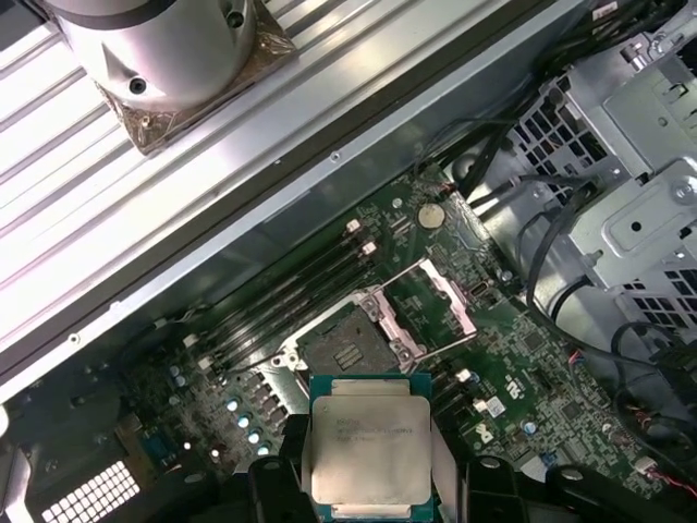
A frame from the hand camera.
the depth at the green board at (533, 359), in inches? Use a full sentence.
In camera coordinates, the green board at (533, 359) has a depth of 12.8 inches.
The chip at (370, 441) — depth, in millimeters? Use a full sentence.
The camera sees the chip at (370, 441) at a depth of 153 millimeters.
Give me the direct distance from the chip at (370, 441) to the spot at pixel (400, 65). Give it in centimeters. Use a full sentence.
The segment joining the chip at (370, 441) and the spot at pixel (400, 65) has a length of 32.0 centimeters.
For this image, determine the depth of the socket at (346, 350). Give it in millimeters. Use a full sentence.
From the viewpoint of this photo, the socket at (346, 350) is 326 millimeters away.
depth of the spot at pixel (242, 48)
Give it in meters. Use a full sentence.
The distance from the camera to the spot at pixel (242, 48) is 0.347 meters.
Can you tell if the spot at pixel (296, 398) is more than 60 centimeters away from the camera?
no
